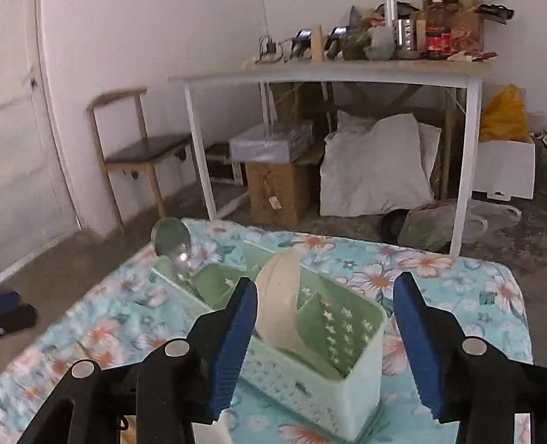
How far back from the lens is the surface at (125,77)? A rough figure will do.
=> Roughly 163 cm.
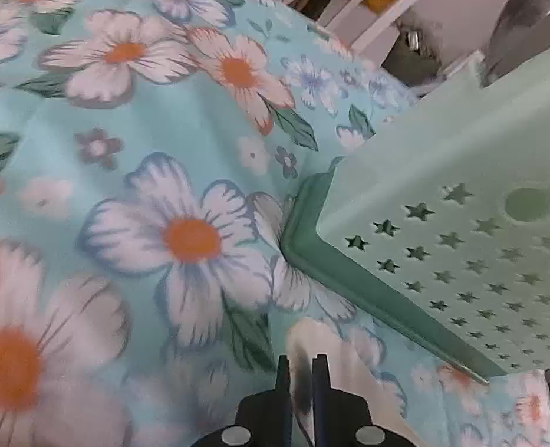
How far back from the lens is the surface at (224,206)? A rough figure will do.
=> Roughly 13 cm.
